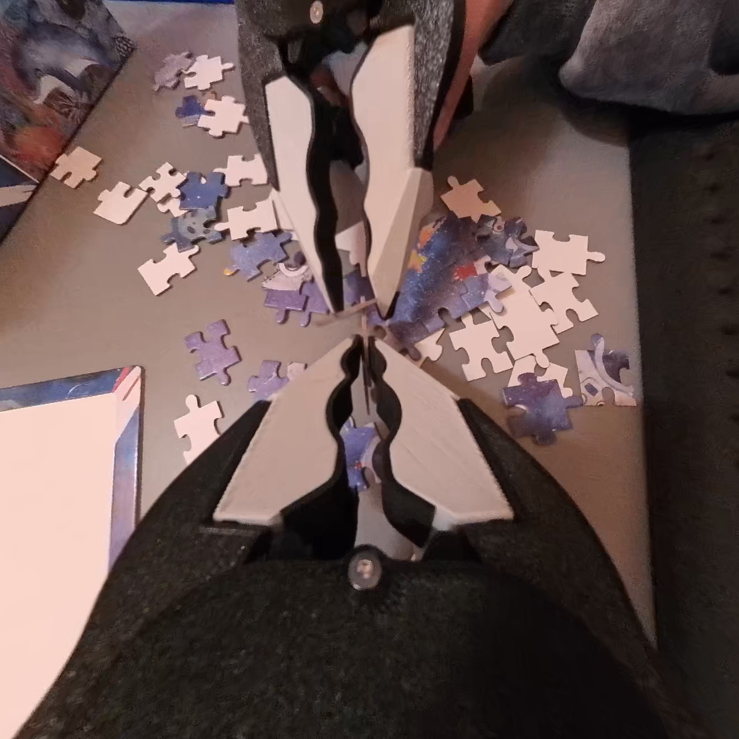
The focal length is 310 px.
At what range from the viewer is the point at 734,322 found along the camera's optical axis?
15.4cm

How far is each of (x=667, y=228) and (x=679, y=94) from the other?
75 millimetres

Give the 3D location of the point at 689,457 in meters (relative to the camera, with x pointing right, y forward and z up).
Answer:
(0.150, 0.145, -0.041)

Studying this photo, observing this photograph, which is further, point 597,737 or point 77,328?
point 77,328

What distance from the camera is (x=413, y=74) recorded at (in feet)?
0.347

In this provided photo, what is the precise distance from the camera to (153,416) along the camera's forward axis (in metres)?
0.185

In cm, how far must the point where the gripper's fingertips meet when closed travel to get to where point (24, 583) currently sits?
22.5

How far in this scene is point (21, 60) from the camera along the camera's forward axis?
0.699 ft

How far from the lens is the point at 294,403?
94 mm

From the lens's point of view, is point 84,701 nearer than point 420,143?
Yes

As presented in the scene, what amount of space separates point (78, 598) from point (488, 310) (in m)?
0.273

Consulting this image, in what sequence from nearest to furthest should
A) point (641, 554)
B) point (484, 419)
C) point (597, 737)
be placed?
point (597, 737)
point (484, 419)
point (641, 554)

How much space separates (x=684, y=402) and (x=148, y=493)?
0.930 feet

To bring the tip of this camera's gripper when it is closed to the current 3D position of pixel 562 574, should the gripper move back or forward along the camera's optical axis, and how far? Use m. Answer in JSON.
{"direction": "back", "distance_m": 0.098}

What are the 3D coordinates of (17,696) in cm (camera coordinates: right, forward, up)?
(-17.3, 15.3, -16.1)

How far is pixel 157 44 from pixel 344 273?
285 mm

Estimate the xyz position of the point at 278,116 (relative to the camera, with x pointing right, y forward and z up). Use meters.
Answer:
(-0.040, 0.135, 0.110)

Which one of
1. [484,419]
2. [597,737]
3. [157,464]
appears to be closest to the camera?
[597,737]

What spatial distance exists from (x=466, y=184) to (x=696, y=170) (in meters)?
0.126

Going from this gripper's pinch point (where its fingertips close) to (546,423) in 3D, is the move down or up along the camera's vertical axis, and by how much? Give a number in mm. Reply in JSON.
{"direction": "down", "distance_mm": 44}

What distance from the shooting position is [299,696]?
3.9 cm

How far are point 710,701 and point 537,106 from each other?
33.4 centimetres

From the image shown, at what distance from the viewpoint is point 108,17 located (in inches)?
9.76

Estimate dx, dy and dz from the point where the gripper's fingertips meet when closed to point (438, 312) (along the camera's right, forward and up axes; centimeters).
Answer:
(4.2, 3.6, 2.0)

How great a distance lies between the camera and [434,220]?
0.204 metres

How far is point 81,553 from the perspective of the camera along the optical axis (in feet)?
0.551

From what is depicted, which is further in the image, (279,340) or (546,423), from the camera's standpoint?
(279,340)
